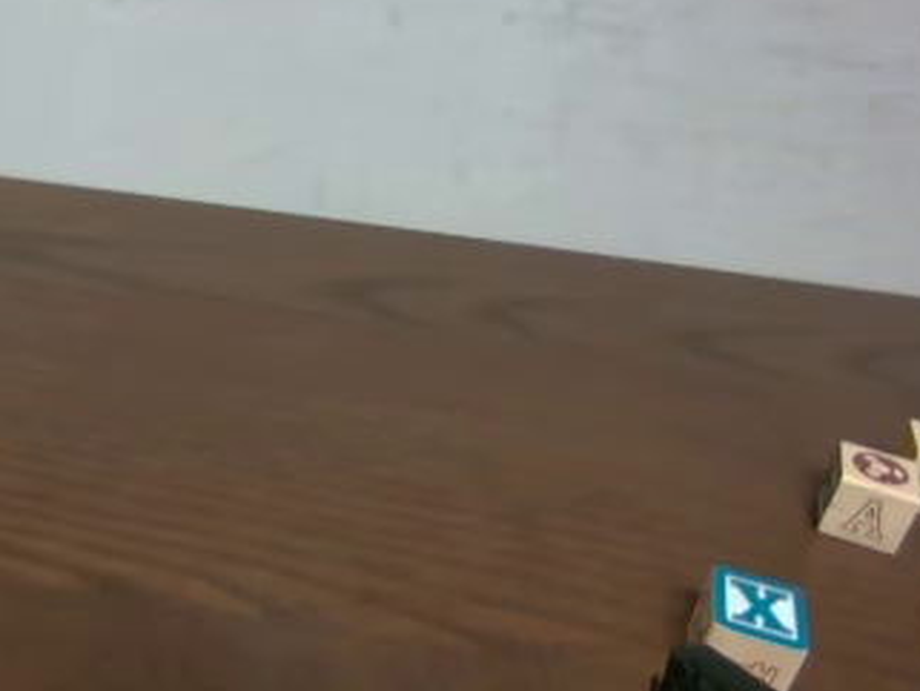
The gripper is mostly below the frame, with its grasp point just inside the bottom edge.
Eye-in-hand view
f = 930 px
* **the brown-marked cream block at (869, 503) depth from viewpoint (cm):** 37.0
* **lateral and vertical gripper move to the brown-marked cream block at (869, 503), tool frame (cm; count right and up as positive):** [21.8, -14.2]
